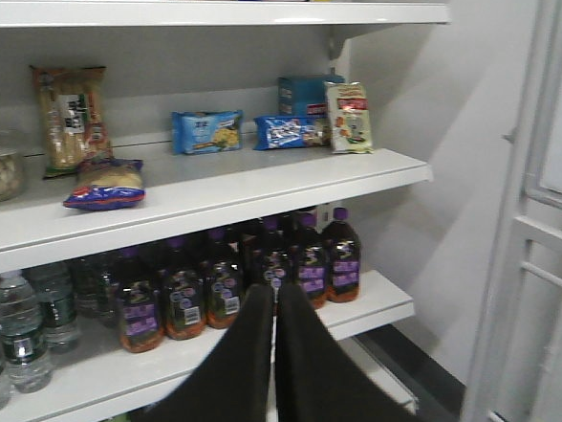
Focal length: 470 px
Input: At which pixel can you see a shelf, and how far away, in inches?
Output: (258, 183), 33 in
